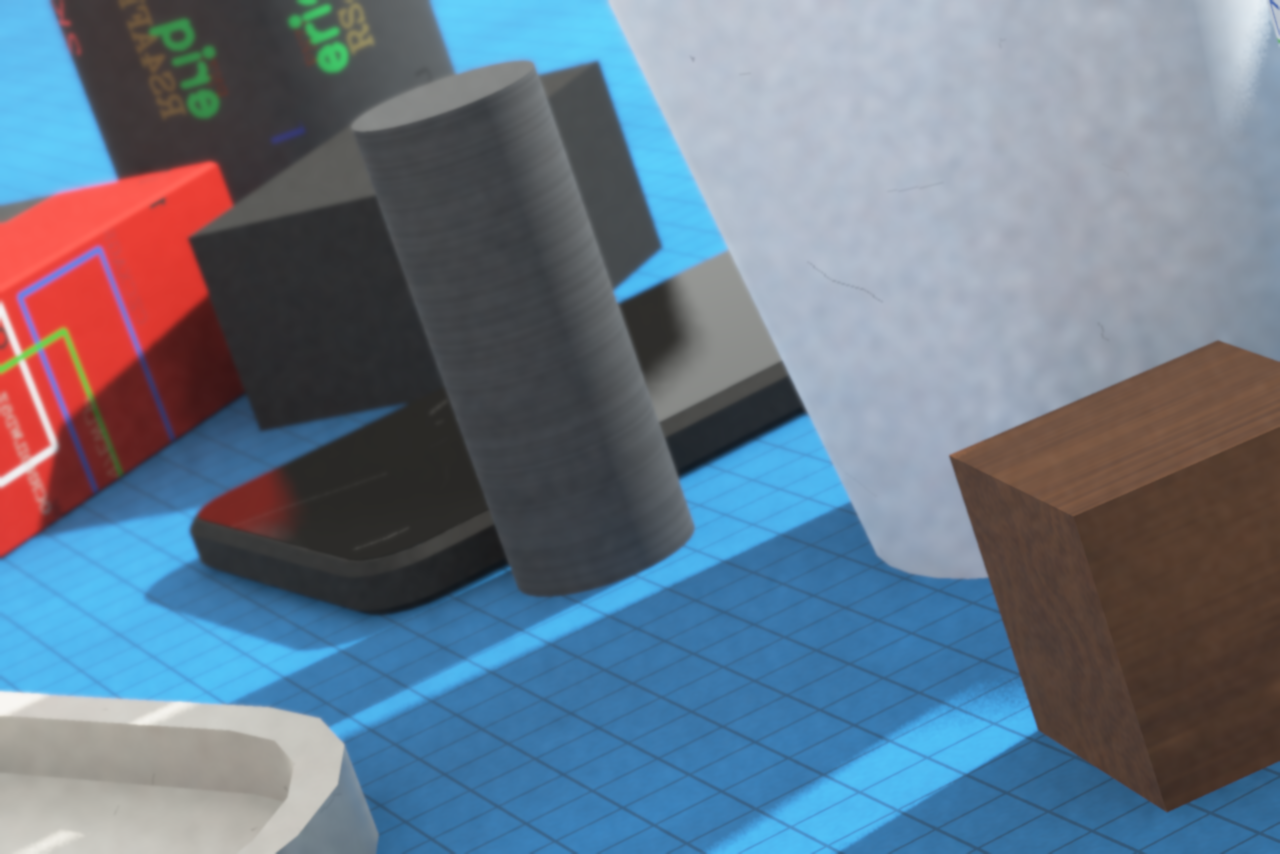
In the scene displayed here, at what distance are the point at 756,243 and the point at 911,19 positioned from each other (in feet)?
0.13

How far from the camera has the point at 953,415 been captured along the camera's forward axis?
43.0 centimetres

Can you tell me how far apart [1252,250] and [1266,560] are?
3.00 inches

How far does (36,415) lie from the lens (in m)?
0.60

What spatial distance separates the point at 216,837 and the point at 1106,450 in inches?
4.89

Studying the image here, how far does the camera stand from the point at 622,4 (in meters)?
0.43

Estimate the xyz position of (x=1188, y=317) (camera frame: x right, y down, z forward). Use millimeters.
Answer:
(62, -12, 425)

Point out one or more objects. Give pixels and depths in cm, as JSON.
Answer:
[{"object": "cylinder", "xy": [525, 328], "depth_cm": 47.4}]

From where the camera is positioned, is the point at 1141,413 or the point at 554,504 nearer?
the point at 1141,413

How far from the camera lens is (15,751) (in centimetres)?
47.8

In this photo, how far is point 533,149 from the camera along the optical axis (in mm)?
472

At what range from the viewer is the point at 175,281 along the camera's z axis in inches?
25.03

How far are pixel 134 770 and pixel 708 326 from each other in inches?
5.27

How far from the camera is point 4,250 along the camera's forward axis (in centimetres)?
63.2

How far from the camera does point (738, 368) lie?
0.53 meters

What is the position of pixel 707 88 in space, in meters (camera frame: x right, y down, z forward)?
(0.008, -0.039, 0.425)

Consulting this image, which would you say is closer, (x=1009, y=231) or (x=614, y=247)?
(x=1009, y=231)

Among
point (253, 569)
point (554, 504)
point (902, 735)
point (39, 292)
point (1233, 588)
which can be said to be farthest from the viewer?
point (39, 292)
